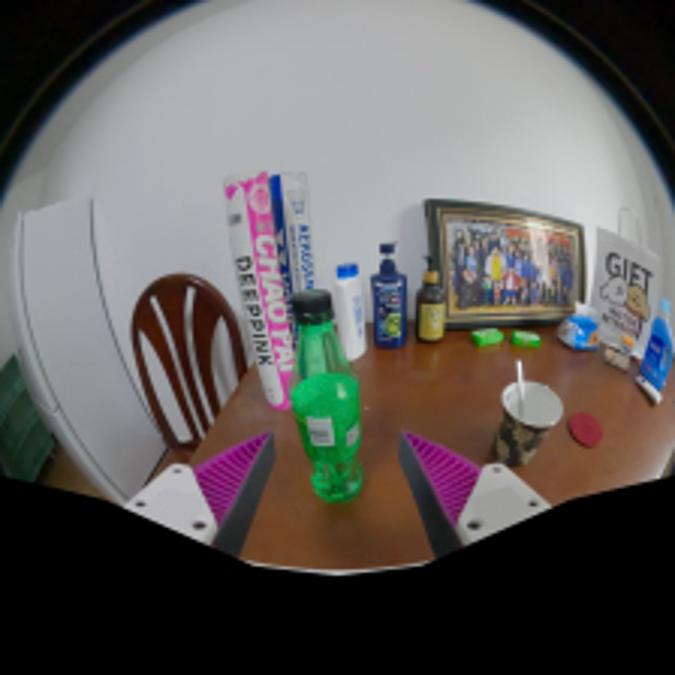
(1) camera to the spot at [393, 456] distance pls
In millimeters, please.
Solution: It's about 337mm away.
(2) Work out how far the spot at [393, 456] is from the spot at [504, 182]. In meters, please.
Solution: About 0.788m, straight-line.
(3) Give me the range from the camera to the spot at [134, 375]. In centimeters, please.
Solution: I'd say 96.1cm.
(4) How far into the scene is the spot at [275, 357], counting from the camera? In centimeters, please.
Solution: That's 40.6cm.
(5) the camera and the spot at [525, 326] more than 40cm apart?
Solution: Yep.
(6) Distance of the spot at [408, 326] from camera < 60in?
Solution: Yep.
